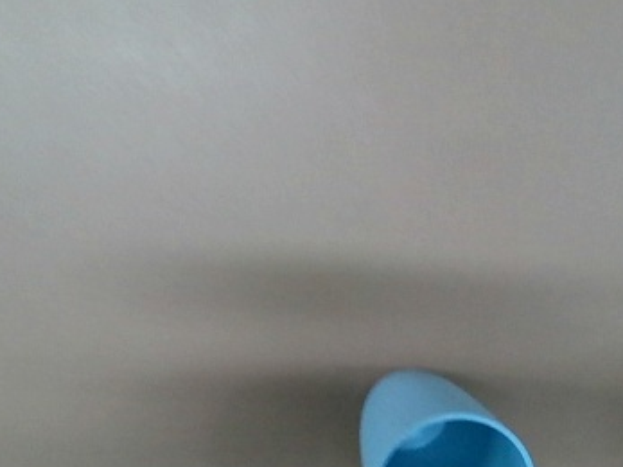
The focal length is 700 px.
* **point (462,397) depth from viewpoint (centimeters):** 30.9
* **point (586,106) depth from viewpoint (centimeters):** 35.3
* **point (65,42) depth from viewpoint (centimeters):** 33.3
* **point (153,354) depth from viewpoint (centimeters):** 35.9
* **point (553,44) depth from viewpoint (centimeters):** 34.6
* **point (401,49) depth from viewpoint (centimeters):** 34.4
